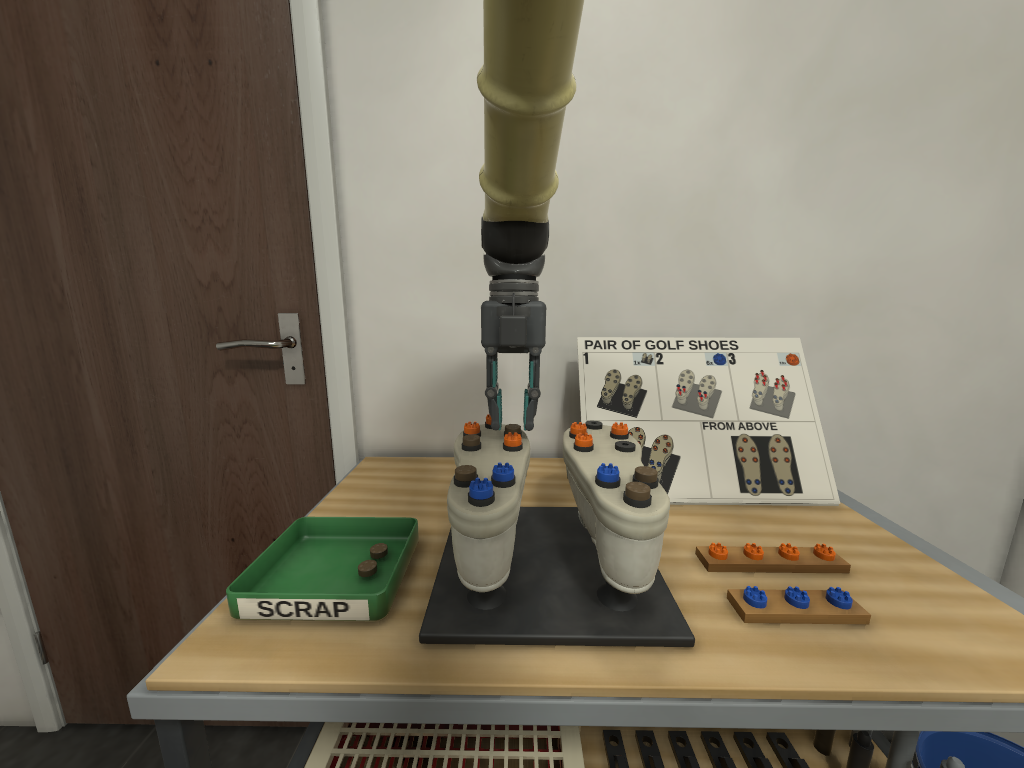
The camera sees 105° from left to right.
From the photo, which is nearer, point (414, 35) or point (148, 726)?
point (414, 35)

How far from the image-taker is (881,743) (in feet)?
2.062

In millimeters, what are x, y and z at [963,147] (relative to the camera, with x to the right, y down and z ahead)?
(843, -442, 732)

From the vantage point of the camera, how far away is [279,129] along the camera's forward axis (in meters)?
0.744

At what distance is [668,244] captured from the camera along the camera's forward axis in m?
0.774

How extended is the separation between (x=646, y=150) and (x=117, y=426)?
4.118 ft

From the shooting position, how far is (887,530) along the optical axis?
0.601 metres

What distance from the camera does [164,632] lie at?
0.977m

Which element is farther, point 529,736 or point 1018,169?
point 1018,169

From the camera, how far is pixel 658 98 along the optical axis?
723mm

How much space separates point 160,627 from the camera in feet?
3.195

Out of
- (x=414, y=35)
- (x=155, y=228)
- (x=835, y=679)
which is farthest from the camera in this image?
(x=155, y=228)

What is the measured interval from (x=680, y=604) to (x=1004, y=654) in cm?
29.1

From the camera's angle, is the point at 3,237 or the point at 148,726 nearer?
the point at 3,237

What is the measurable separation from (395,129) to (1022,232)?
48.22 inches

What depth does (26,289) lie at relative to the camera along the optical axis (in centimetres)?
81.1

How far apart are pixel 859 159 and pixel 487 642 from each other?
1022 mm

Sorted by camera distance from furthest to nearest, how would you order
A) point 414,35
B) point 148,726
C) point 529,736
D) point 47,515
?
1. point 148,726
2. point 47,515
3. point 414,35
4. point 529,736

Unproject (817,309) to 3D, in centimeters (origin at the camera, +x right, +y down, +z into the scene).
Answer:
(62.0, -15.1, 79.5)

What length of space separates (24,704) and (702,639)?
170.0 centimetres

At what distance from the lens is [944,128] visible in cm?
72.6

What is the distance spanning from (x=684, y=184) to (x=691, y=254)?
0.131 meters

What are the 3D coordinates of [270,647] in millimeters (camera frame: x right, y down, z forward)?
(-235, 257, 382)
